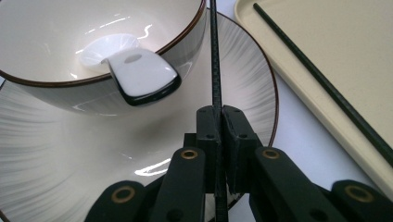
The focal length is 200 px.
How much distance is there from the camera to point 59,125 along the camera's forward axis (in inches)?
5.75

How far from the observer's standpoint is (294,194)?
0.05 metres

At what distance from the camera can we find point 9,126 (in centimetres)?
13.0

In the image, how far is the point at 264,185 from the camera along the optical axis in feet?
0.20

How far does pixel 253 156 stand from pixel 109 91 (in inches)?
2.54

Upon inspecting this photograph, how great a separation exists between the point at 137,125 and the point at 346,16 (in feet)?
0.71

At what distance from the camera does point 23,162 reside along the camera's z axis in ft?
0.41

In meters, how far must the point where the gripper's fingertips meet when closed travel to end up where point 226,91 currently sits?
0.05

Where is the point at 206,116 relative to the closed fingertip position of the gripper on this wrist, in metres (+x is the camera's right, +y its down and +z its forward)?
(-0.005, -0.005, -0.021)

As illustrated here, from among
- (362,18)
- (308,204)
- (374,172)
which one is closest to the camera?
(308,204)

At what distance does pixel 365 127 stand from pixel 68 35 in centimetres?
21.1

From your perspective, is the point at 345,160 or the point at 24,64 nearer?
the point at 24,64

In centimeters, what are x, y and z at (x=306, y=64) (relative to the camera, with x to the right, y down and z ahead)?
(8.9, -3.8, 16.2)

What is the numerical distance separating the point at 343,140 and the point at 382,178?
26mm

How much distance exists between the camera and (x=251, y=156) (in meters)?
0.07

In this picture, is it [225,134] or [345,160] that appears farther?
[345,160]

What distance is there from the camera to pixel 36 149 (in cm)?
13.3

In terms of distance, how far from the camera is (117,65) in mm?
67

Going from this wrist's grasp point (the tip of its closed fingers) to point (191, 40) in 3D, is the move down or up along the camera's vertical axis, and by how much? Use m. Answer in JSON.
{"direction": "up", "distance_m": 0.041}

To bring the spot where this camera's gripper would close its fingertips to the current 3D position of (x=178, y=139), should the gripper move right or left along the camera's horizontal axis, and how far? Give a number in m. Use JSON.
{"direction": "left", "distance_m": 0.022}

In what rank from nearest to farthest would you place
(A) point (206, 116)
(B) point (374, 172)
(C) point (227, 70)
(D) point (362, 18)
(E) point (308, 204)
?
(E) point (308, 204), (A) point (206, 116), (B) point (374, 172), (C) point (227, 70), (D) point (362, 18)

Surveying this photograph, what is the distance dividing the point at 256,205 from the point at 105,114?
0.278ft

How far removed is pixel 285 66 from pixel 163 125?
0.11 metres

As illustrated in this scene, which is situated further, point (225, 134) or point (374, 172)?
point (374, 172)

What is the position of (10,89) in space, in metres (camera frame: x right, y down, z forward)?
(-0.129, -0.015, 0.138)

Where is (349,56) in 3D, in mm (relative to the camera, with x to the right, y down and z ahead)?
(127, -46, 167)

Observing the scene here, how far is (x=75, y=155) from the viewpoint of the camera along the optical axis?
136 mm
